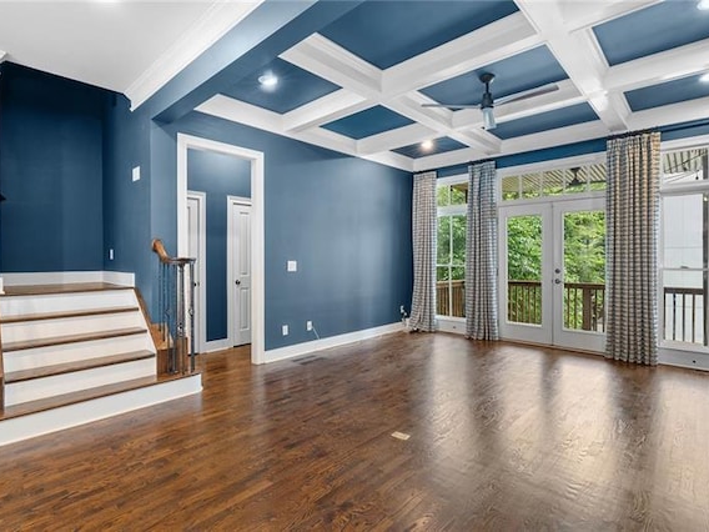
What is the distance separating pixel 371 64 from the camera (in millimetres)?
3618

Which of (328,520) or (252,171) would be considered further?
(252,171)

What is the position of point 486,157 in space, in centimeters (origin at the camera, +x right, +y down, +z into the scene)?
(204, -168, 608)

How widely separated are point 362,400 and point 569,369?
2.57 meters

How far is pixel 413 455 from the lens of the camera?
2490 mm

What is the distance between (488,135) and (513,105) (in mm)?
1172

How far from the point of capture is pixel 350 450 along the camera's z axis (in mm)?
2566

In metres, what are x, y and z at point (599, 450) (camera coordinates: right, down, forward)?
(1.60, 1.20, 2.55)

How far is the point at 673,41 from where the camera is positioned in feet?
10.8

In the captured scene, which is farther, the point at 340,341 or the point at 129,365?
the point at 340,341

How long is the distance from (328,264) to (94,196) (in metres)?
3.10

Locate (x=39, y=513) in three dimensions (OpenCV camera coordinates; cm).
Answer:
(-155, 121, 192)

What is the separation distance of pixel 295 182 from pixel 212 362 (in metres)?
2.49

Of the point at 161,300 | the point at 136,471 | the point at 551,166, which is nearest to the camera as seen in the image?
the point at 136,471

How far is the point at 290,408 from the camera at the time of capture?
10.7 ft

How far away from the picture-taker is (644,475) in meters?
2.26

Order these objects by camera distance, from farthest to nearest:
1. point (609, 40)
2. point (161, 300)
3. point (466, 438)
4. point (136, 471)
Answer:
point (161, 300) > point (609, 40) > point (466, 438) > point (136, 471)

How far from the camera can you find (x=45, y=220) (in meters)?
4.66

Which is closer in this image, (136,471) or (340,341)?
(136,471)

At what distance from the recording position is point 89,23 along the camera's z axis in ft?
9.31

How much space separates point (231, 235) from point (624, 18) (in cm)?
488

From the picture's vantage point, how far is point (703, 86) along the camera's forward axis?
13.3 ft

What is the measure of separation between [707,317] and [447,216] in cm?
364
